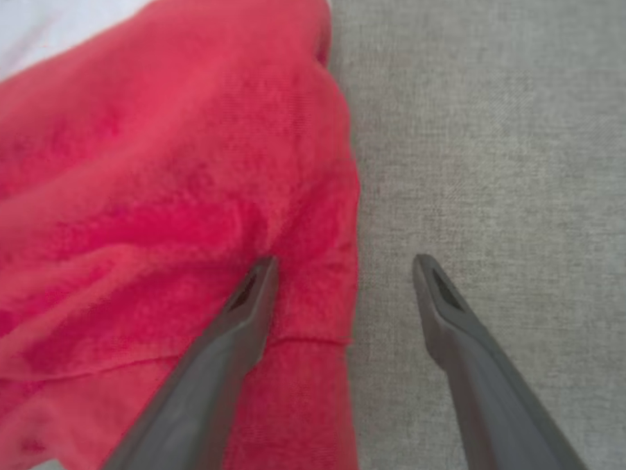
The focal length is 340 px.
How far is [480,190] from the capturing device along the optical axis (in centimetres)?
10.6

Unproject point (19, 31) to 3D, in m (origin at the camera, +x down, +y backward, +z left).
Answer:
(-0.089, -0.164, 0.129)

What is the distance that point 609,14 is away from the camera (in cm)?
10.2

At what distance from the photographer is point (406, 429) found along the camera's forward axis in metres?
0.11

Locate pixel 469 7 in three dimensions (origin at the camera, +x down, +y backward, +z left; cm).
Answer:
(-7.8, -11.4, -5.4)

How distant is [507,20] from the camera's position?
4.33 inches

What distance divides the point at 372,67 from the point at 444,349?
0.10 m

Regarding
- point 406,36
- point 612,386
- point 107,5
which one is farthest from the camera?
point 107,5

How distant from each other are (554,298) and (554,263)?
0.01 metres

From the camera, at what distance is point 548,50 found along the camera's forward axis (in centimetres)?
10.5

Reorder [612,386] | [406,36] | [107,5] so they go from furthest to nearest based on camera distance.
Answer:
[107,5] > [406,36] > [612,386]

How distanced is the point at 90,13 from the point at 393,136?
0.447 ft

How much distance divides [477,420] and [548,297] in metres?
0.06

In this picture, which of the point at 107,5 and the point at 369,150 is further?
the point at 107,5

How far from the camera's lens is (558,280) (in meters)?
0.10

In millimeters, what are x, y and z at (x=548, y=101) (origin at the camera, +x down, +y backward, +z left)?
(-44, -103, -76)

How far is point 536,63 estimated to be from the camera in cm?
10.6

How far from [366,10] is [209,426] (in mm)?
136

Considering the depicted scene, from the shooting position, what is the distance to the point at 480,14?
113 mm

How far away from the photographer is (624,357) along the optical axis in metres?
0.09

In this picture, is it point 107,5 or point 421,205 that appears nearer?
point 421,205

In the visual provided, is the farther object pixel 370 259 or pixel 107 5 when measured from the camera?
pixel 107 5

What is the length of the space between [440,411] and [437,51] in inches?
4.76
